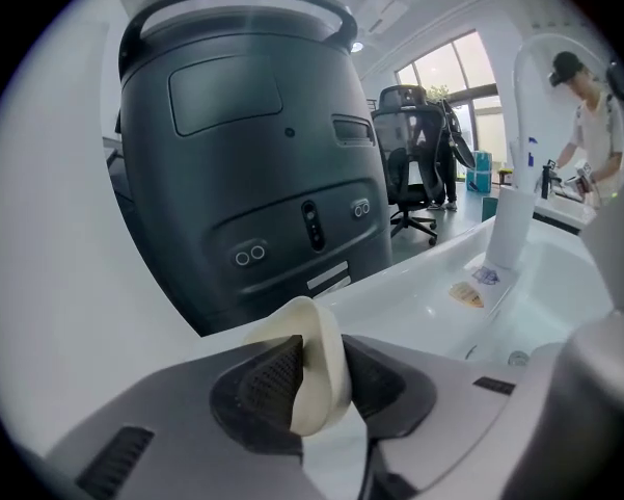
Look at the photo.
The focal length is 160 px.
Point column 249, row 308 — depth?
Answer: Roughly 0.249 meters
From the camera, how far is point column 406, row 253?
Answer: Roughly 1.134 meters
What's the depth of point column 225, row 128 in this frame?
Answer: Roughly 0.171 meters
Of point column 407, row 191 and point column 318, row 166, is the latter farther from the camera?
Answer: Nope
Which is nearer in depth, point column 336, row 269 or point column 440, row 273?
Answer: Point column 440, row 273
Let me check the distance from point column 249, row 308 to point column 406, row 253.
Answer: Roughly 1.239 meters
